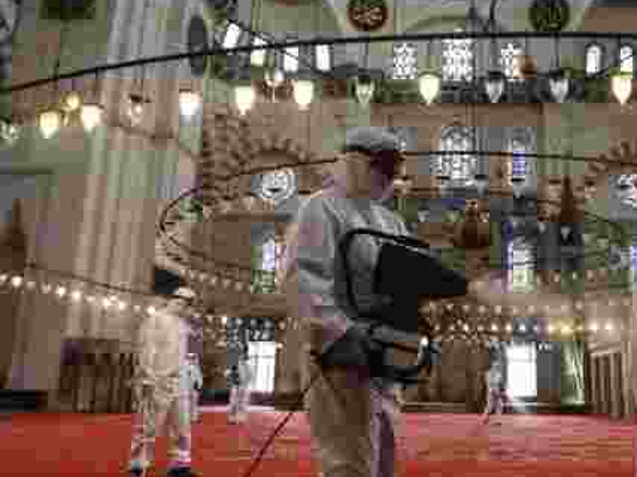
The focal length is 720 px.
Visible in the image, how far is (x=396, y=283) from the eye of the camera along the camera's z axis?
1907 millimetres

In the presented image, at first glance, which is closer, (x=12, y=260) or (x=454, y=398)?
(x=12, y=260)

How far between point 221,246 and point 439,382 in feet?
24.6

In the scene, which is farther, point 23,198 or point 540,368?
point 540,368

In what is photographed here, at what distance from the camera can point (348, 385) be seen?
1934 mm

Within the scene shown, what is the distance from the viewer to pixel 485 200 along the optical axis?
67.2 ft

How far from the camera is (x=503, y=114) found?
21.7m

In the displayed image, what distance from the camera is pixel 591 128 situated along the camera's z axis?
20481 mm

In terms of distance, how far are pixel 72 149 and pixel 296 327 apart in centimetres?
1264

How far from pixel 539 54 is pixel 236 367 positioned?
14.6 meters

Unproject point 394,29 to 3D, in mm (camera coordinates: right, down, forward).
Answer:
(2499, -6743, 22645)

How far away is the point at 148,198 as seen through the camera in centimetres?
1455

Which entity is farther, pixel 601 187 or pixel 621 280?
pixel 601 187

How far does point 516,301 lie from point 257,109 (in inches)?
356

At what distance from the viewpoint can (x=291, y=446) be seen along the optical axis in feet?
25.8

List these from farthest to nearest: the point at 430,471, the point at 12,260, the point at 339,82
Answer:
the point at 339,82 > the point at 12,260 > the point at 430,471

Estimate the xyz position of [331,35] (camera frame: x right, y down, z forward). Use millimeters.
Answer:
(500, -6319, 22160)

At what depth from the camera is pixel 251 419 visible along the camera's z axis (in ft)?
45.3

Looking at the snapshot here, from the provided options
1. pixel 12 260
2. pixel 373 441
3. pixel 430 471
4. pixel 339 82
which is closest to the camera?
pixel 373 441

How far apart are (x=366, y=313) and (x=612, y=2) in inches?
891

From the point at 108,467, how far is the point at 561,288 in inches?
596

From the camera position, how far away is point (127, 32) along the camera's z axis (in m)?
14.3

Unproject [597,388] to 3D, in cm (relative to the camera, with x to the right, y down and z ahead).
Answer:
(652, 350, 1602)
